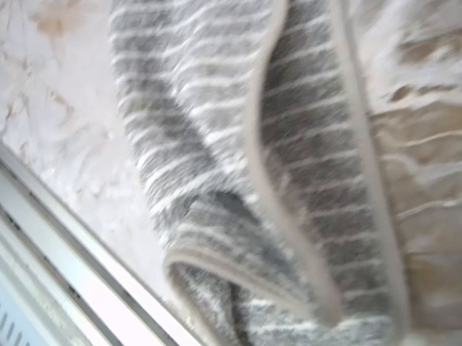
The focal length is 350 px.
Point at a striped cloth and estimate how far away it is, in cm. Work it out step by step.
Pixel: (239, 95)
Opposite edges: (132, 146), (361, 94)
Apparent size = √((361 − 132)² + (146 − 94)²) = 235 px
Actual size ≈ 12.7 cm
Depth = focal length × actual size ÷ apparent size = 350 × 12.7 ÷ 235 = 18.9 cm
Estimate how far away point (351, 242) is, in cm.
16.3
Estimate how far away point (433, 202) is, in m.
0.149
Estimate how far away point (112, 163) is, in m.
0.232
